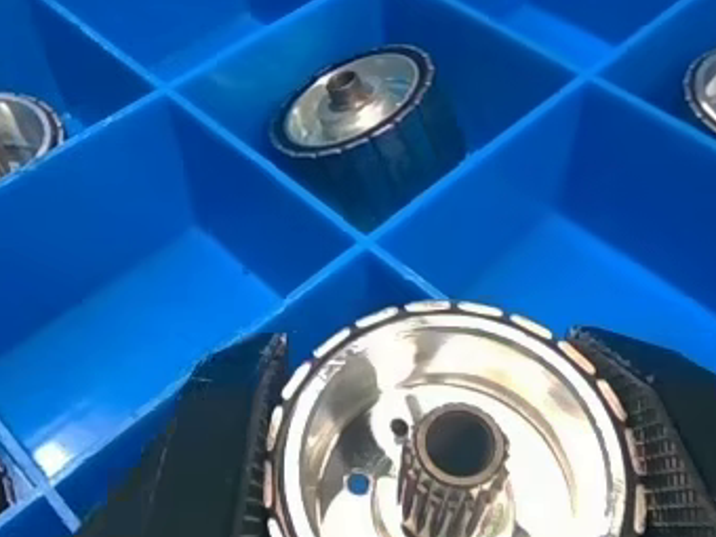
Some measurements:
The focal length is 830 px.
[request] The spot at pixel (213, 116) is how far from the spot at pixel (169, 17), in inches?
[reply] From the spot at pixel (169, 17) to the spot at pixel (213, 116) it is 2.0 inches.
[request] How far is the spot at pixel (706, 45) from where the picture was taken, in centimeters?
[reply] The camera sees the spot at pixel (706, 45) at a depth of 17.6 centimeters.
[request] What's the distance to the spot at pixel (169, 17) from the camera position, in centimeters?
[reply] The camera is separated from the spot at pixel (169, 17) by 19.3 centimeters.
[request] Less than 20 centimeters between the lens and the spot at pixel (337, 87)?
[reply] yep
